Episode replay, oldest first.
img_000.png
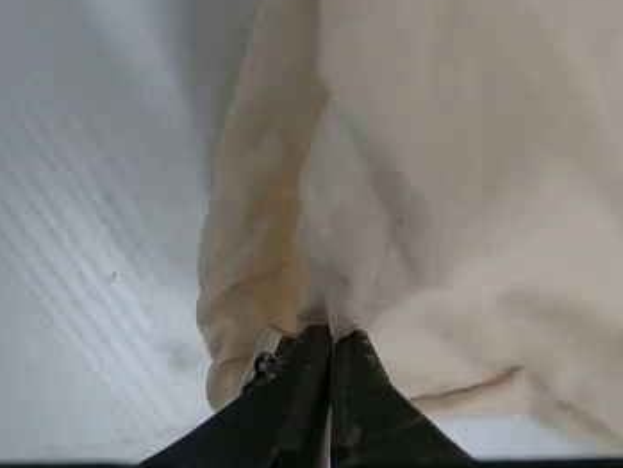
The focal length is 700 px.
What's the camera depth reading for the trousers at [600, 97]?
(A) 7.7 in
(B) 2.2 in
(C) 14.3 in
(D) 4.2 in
A
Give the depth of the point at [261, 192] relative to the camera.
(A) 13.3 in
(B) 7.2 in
B
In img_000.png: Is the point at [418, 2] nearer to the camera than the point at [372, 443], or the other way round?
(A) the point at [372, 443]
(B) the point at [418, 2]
A
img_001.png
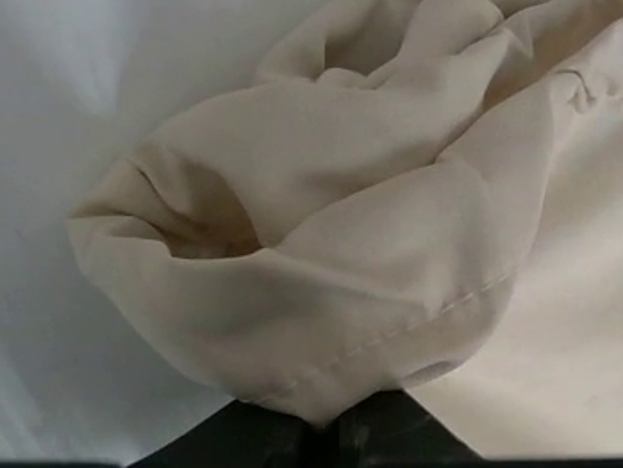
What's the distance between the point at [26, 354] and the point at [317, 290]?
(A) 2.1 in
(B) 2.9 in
A
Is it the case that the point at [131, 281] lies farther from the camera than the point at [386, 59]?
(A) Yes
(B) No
B
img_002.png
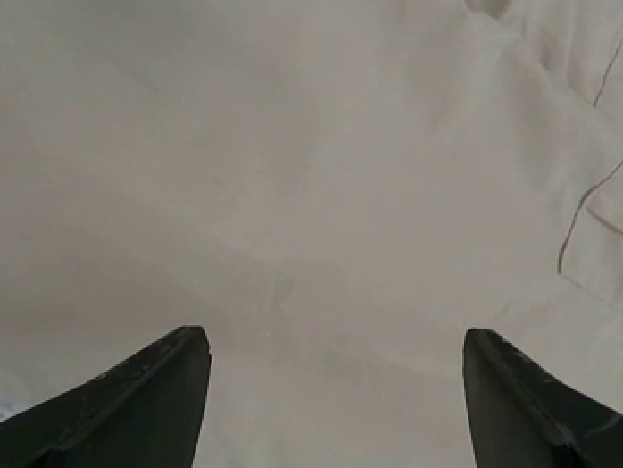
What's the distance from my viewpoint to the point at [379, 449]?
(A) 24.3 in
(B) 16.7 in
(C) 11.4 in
C
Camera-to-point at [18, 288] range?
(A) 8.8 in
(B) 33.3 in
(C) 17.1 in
A
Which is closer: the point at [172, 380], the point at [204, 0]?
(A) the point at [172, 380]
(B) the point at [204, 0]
A
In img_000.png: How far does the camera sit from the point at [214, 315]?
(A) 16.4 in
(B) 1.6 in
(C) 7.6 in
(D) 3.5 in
C
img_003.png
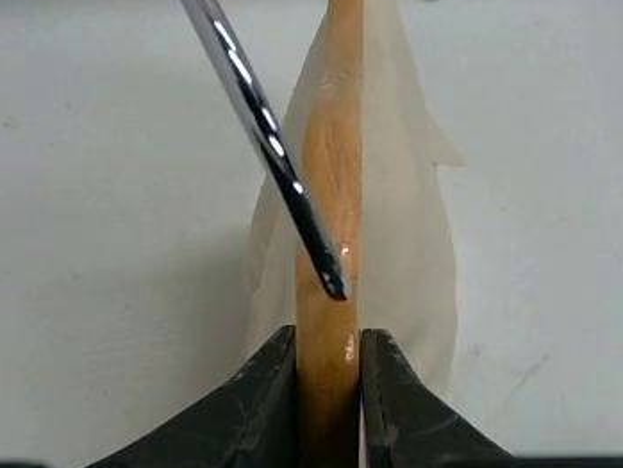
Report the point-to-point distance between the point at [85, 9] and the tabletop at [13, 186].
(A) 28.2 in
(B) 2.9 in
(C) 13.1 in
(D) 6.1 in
D
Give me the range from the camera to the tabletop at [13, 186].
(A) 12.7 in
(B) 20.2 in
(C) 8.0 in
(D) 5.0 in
B
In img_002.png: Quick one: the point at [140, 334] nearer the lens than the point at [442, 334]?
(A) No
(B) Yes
B
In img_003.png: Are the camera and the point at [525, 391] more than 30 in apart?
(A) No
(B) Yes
A
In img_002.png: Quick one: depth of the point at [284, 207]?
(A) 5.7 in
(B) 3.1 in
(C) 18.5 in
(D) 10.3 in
D
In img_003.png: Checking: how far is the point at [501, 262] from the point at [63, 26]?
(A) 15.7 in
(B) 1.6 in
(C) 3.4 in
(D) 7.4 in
A
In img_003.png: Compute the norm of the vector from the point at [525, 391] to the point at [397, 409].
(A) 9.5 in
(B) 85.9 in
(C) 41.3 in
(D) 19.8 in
D
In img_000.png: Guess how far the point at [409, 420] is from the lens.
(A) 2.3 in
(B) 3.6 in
B
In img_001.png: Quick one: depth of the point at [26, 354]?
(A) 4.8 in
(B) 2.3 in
A
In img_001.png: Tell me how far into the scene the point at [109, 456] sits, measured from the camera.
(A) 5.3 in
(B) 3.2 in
A
